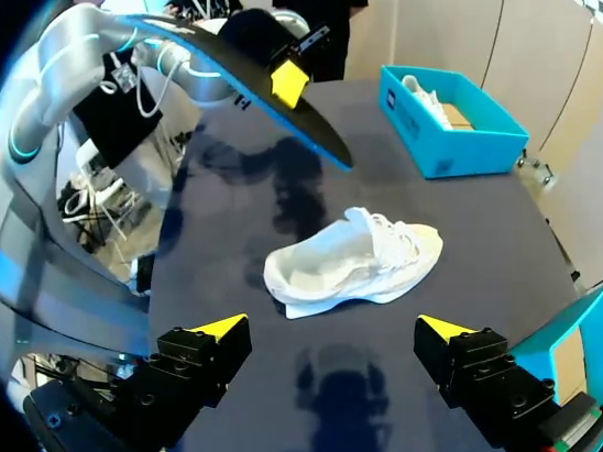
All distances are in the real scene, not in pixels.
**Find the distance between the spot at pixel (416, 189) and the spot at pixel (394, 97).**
11 inches

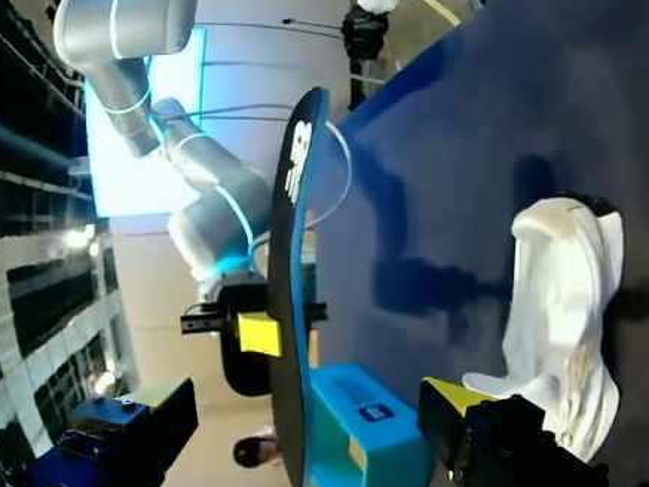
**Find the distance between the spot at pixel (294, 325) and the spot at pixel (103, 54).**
15 inches

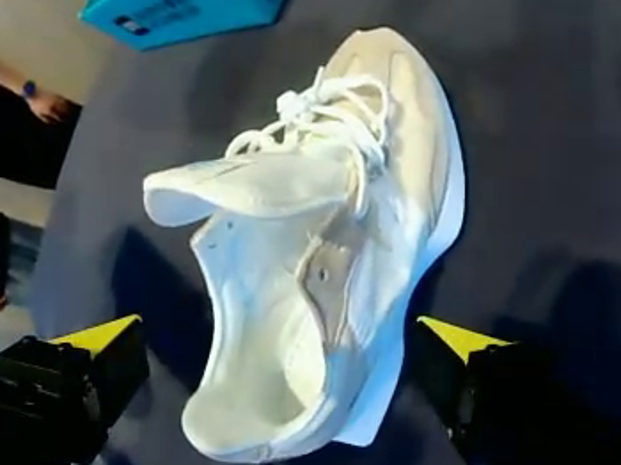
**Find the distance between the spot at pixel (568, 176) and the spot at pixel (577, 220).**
1 inch

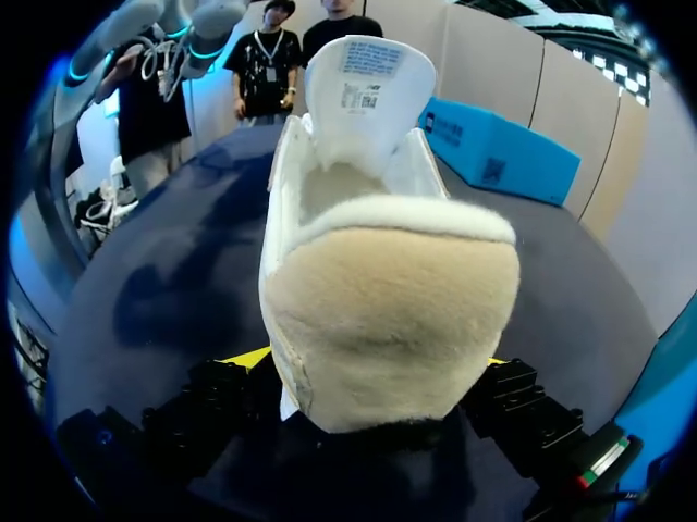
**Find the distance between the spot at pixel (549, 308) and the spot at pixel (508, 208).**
8 inches

